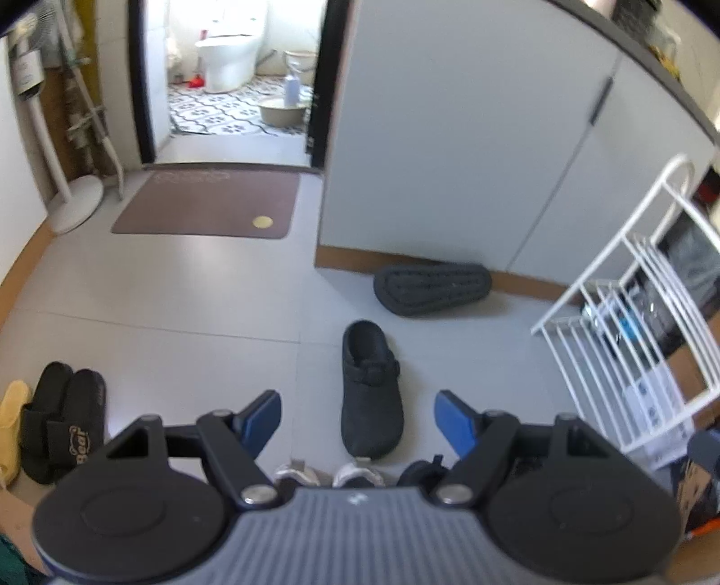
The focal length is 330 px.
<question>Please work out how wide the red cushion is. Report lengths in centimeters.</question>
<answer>The camera can't see the red cushion from here.</answer>
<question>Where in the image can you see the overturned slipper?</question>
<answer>(432, 289)</answer>
